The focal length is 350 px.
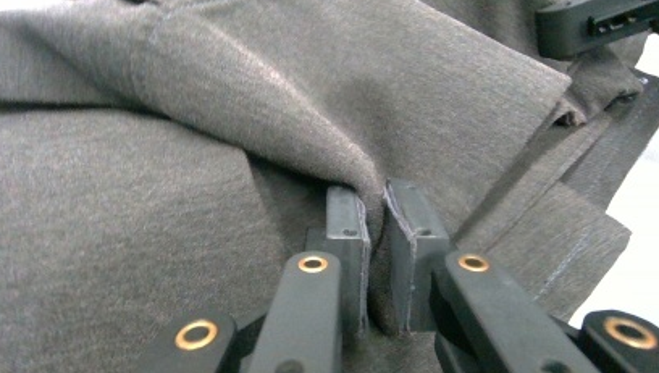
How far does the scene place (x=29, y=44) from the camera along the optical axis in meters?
0.11

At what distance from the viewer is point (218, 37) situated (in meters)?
0.10

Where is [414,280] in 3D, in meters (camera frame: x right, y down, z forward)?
(0.019, 0.021, 0.079)

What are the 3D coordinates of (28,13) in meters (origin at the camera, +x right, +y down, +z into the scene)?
(-0.097, -0.056, 0.115)

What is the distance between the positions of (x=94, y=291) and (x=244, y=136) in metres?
0.05

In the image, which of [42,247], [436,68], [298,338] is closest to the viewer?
[298,338]

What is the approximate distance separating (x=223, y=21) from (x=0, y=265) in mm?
81

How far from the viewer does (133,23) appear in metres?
0.10

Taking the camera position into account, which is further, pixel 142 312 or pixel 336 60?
pixel 336 60

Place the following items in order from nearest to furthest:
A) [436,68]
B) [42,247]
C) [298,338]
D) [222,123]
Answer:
[298,338] → [42,247] → [222,123] → [436,68]

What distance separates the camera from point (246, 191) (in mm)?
91

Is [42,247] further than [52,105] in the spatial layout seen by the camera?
No

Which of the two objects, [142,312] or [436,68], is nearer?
[142,312]

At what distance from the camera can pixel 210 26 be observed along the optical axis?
9.9 centimetres

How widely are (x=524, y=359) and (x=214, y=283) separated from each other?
2.53 inches

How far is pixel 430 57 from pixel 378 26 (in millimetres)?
23

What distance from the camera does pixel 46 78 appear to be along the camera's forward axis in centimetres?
10.9

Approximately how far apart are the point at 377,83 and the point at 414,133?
0.070 ft

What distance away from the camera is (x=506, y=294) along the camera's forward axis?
61 millimetres

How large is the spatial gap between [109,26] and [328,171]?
7.4cm

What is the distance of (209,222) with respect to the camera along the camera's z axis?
86 mm

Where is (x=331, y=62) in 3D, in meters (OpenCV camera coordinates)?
(0.001, -0.042, 0.117)

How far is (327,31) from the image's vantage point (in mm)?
122
